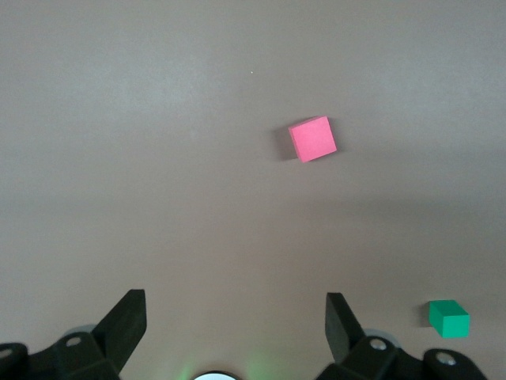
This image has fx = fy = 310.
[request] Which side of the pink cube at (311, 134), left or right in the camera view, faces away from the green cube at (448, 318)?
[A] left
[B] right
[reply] A
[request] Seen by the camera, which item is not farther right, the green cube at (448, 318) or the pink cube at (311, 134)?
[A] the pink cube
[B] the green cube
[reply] A
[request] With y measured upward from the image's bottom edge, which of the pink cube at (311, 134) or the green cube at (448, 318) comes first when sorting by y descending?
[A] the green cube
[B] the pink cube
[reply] B
